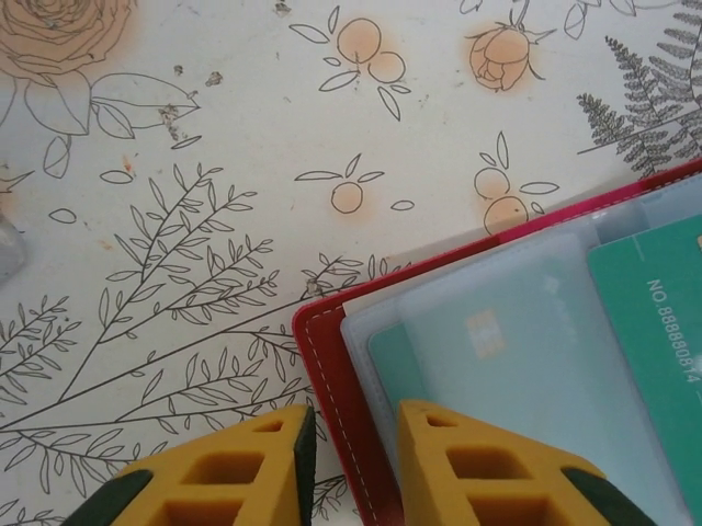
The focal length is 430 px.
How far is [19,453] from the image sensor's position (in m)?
0.10

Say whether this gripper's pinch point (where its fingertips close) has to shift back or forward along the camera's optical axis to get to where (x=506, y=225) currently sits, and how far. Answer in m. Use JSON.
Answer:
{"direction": "forward", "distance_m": 0.023}

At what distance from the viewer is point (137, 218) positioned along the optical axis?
0.11 m

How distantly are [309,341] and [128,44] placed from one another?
8.8 cm

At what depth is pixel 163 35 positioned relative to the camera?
10.9cm

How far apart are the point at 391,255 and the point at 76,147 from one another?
8.3cm

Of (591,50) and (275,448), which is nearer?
(275,448)

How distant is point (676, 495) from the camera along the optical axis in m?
0.11

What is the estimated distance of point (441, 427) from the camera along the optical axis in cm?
7.7

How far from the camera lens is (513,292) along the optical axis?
10.4cm

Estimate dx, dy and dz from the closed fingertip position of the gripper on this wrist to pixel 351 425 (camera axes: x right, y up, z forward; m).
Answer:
(-0.001, -0.006, 0.014)

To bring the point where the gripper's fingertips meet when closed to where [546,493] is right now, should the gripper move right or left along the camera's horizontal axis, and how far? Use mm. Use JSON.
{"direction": "right", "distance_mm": 25}

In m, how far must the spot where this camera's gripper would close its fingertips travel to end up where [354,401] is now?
0.01

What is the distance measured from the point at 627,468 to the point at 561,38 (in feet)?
0.38

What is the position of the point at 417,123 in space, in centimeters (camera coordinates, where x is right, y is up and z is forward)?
(1.9, 3.7, 11.5)

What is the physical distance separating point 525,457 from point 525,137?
8.5 cm

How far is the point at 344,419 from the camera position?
4.24 inches

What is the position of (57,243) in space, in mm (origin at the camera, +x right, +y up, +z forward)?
(-70, 5, 104)

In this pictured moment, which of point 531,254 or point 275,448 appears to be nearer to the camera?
point 275,448

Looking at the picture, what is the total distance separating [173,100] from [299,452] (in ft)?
0.29

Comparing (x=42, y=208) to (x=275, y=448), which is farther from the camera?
(x=42, y=208)

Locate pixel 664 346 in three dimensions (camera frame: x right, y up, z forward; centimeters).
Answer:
(7.9, -2.1, 10.6)

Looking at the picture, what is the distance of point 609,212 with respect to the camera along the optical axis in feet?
0.38

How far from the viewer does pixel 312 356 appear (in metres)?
0.11
